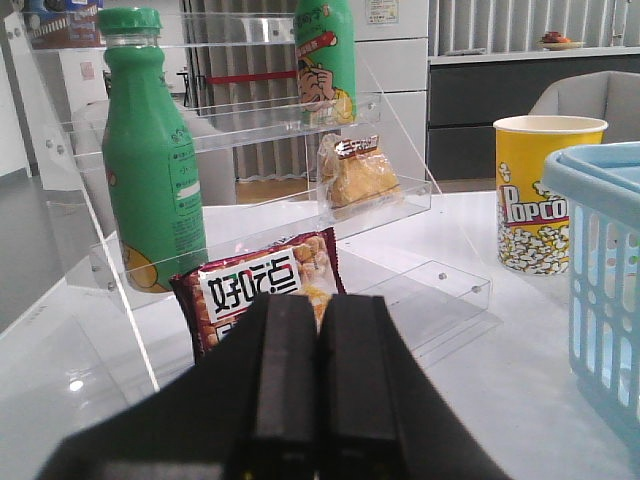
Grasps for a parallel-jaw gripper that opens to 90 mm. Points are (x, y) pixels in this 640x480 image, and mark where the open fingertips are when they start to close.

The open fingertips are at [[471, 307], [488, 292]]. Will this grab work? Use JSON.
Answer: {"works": true}

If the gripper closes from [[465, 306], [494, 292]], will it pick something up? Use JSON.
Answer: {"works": true}

